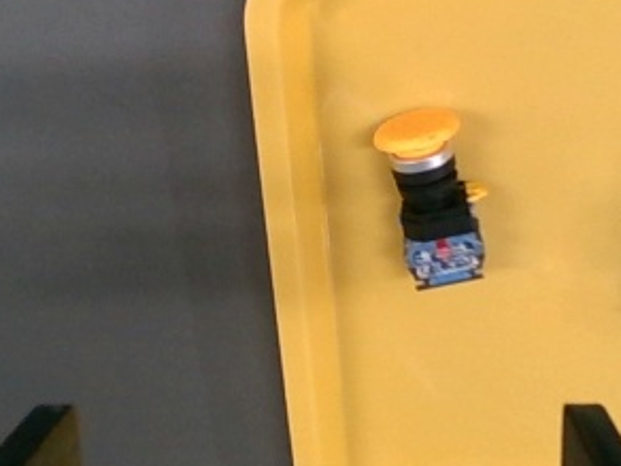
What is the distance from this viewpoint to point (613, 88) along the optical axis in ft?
1.214

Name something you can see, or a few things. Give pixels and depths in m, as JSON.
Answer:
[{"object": "tray", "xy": [566, 35], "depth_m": 0.363}]

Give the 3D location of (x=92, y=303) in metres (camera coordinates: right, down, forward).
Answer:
(-0.115, 0.036, 0.451)

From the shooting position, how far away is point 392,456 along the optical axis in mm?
467

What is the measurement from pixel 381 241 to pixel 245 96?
99 millimetres

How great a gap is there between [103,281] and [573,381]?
25.3 cm

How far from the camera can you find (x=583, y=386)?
0.438 metres

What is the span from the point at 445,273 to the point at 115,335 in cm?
18.6

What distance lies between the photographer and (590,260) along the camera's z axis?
0.408 metres

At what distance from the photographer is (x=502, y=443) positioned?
45.7 centimetres

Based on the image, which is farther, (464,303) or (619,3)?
(464,303)

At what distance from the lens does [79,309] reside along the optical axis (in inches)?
17.87

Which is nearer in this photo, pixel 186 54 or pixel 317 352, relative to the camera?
pixel 186 54

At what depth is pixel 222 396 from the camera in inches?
18.38

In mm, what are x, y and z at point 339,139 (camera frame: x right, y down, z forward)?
(14, -46, 394)

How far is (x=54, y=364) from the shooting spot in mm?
470

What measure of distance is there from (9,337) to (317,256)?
0.182 meters

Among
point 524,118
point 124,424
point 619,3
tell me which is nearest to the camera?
point 619,3
